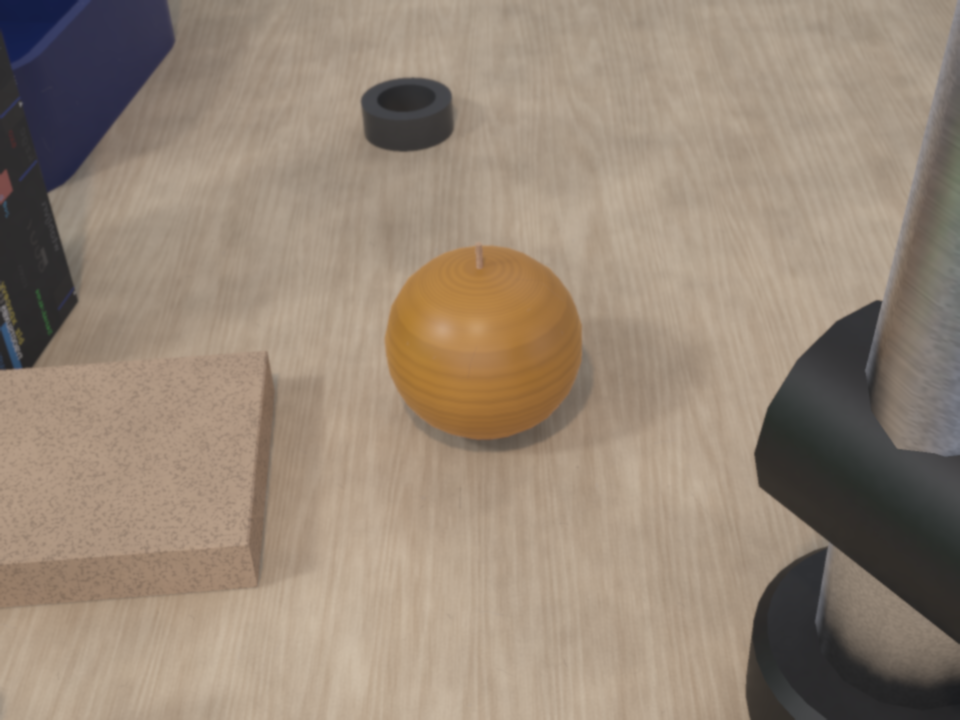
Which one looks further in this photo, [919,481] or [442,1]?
[442,1]

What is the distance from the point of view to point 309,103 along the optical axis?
75.5cm

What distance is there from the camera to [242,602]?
0.461 metres

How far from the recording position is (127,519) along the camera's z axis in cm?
46.3

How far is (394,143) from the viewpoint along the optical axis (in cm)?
70.4

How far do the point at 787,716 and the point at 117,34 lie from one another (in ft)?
1.793

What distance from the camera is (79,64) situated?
27.56 inches

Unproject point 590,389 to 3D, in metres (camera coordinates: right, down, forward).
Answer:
(0.046, 0.012, 0.544)

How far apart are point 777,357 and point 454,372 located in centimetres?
15.4

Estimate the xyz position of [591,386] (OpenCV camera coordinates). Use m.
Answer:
(0.046, 0.011, 0.545)

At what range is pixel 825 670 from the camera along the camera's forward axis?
38.5 centimetres

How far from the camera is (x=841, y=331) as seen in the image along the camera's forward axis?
1.146 feet

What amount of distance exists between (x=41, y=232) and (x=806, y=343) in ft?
1.088

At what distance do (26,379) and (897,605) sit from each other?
1.138 feet

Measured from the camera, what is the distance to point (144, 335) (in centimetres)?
58.7

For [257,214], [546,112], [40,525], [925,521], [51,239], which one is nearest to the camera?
[925,521]

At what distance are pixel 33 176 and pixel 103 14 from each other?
0.200 metres

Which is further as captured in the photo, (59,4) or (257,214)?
(59,4)

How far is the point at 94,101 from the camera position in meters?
0.720

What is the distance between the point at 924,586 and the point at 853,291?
0.286 metres

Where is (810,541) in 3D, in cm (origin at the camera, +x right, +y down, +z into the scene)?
(11.8, 6.5, 47.2)

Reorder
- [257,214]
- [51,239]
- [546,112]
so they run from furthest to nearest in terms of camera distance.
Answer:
[546,112]
[257,214]
[51,239]

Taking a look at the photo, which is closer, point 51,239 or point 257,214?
point 51,239
